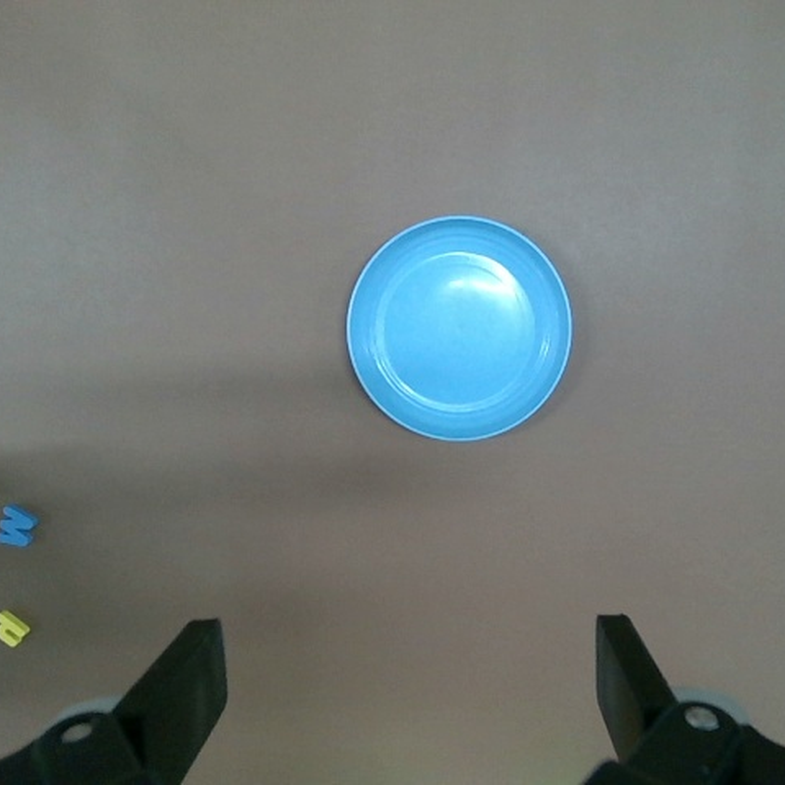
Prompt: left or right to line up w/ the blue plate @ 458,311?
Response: Should be right.

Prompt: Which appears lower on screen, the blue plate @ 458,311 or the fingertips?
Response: The fingertips are lower in the 2D image.

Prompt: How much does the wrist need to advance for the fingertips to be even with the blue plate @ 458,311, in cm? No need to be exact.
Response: About 42 cm.

